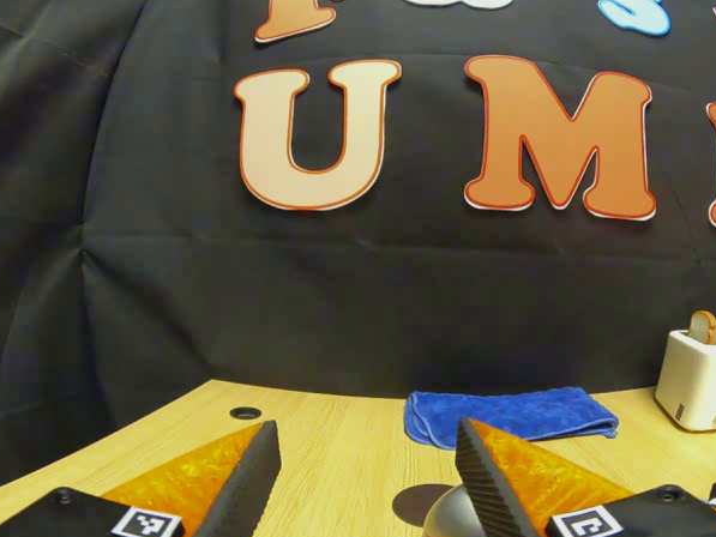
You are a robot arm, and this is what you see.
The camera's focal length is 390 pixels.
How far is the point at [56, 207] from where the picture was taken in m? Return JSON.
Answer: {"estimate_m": 0.559}
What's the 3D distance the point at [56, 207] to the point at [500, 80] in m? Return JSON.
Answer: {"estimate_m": 0.843}
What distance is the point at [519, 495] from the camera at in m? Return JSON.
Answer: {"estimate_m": 0.082}
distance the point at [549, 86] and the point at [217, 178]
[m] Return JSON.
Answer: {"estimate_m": 0.606}
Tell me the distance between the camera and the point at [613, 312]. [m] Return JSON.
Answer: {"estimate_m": 0.568}
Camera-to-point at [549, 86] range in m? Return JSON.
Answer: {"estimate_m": 0.531}
